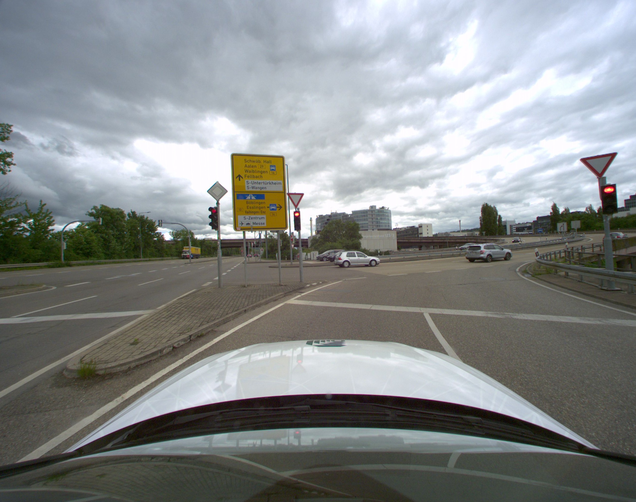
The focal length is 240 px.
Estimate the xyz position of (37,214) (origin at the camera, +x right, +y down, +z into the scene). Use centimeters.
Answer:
(-3273, -398, 2733)

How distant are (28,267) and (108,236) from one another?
20208mm

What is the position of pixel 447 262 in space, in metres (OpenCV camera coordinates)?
(12.10, 1.23, 23.02)

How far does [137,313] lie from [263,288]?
408 centimetres

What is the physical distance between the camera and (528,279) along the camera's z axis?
1068 cm

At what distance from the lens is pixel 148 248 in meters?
59.4

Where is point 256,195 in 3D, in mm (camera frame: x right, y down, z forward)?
(-2825, -2290, 10162)

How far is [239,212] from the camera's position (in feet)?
32.7

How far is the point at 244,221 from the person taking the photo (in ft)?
32.9

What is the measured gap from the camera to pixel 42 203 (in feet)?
101

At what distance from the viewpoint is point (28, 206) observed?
97.8ft

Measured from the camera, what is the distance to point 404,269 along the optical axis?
56.0 ft

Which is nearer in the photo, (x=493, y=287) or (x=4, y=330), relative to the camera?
(x=4, y=330)

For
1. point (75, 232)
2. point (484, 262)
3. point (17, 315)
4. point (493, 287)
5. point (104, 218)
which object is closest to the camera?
point (17, 315)

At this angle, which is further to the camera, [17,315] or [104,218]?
[104,218]

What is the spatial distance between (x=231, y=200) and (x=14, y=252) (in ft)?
106

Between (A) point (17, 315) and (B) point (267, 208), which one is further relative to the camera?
(B) point (267, 208)

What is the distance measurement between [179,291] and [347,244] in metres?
45.7

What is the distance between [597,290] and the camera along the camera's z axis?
24.3 ft

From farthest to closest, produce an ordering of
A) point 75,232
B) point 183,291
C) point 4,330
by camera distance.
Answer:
point 75,232, point 183,291, point 4,330

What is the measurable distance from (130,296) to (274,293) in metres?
5.45

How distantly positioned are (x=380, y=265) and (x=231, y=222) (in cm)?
1625

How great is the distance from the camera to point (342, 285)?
33.2 ft
